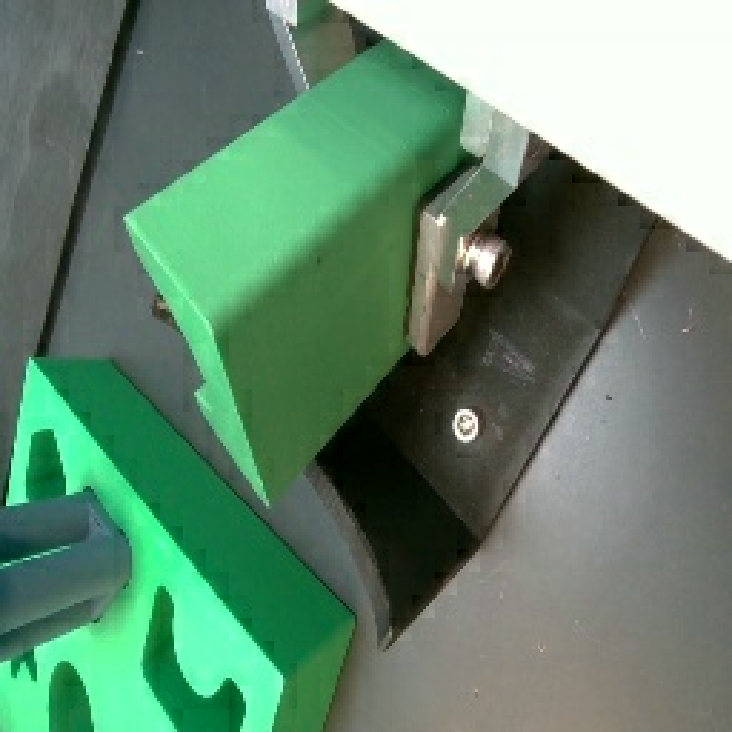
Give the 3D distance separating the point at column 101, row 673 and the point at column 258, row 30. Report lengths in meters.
0.266 m
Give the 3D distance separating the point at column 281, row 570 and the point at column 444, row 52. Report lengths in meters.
0.179 m
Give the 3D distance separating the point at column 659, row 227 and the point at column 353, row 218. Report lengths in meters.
0.106 m
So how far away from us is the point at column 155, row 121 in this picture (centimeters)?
28.7 cm
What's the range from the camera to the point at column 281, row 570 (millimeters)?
208 mm
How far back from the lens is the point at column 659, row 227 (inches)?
5.6 in
